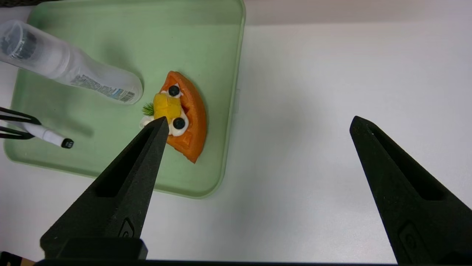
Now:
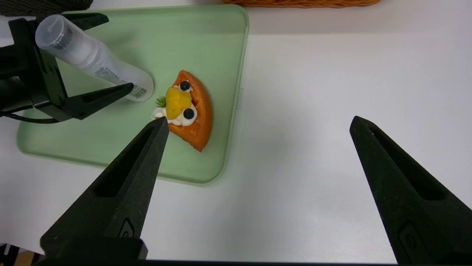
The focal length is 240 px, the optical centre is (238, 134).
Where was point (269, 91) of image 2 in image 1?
[269, 92]
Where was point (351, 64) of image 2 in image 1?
[363, 59]
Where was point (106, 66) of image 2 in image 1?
[82, 73]
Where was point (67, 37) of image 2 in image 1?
[30, 46]
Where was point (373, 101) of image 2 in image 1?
[388, 103]
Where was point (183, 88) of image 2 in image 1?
[171, 94]
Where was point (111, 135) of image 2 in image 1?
[100, 142]
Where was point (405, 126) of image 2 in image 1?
[425, 132]
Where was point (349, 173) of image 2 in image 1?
[359, 186]
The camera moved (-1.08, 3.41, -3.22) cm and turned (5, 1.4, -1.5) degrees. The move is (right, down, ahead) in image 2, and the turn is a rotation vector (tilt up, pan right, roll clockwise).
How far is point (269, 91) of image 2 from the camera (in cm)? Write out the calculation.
Same point in image 1: (269, 92)
Lens distortion: small
Corrected for the turn = (269, 92) rotated by (-5, -1.4, 1.5) degrees = (264, 114)
Shift in y = 114 − 91 = 23 px
Pixels from centre = 114 − 134 = -20 px
Depth = (focal length × move down − pixels from centre × move ahead) ÷ shift = (240 × 3.41 − (-20) × (-3.22)) ÷ 23 = (818.4 − 64.4) ÷ 23 = 754 ÷ 23 = 32.8 cm
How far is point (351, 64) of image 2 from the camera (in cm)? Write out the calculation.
Same point in image 1: (363, 59)
Lens distortion: small
Corrected for the turn = (363, 59) rotated by (-5, -1.4, 1.5) degrees = (355, 85)
Shift in y = 85 − 64 = 21 px
Pixels from centre = 85 − 134 = -49 px
Depth = (focal length × move down − pixels from centre × move ahead) ÷ shift = (240 × 3.41 − (-49) × (-3.22)) ÷ 21 = (818.4 − 157.78) ÷ 21 = 660.62 ÷ 21 = 31.5 cm
